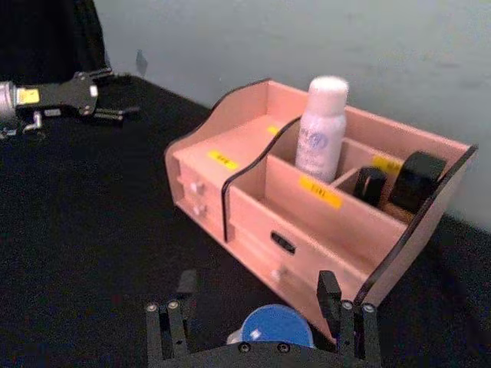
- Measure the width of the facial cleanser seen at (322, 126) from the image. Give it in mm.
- 43 millimetres.
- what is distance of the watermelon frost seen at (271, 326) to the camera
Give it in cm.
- 23.0 centimetres.
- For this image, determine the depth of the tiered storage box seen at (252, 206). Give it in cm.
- 29.9 centimetres.
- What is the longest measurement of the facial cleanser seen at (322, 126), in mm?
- 99 millimetres.
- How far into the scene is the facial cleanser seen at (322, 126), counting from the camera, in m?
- 0.283 metres.
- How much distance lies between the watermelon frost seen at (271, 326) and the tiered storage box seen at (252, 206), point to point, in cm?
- 11.2 centimetres.
